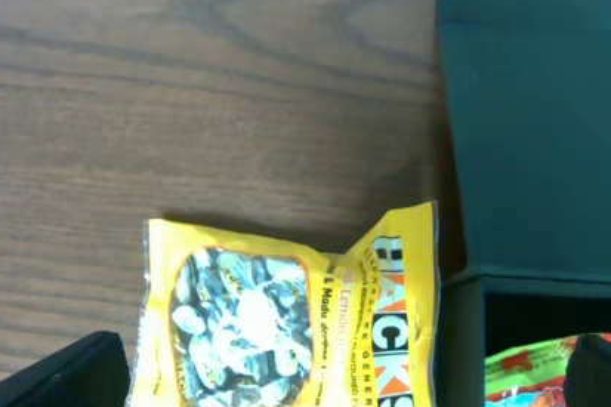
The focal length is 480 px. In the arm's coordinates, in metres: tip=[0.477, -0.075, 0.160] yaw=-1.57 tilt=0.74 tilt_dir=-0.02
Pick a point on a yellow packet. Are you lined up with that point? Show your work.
Yellow packet: at (287, 329)
Spot straight below the gripper: (336, 342)
Gap right in the picture ≈ -0.022 m
Gap up in the picture ≈ 0.006 m
Picture right, in the arm's axes = (cos(yaw), sin(yaw)) = (cos(-1.57), sin(-1.57)) = (0.001, -1.000)
Picture up, in the arm's axes = (-sin(yaw), cos(yaw)) = (1.000, 0.001)
Move = gap right × picture right + gap up × picture up = -0.022 × (0.001, -1.000) + 0.006 × (1.000, 0.001) = (0.006, 0.022) m
New position = tip + move = (0.477, -0.075) + (0.006, 0.022) = (0.483, -0.053) m
Distance to move = √(0.006² + 0.022²) = 0.023 m
Lined up (within 0.02 m)? 0.023 ≥ 0.02, so no
